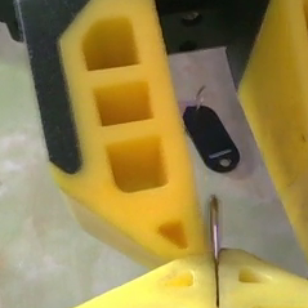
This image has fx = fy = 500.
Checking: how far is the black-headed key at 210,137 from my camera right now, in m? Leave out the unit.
0.298
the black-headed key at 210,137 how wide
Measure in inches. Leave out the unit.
0.8
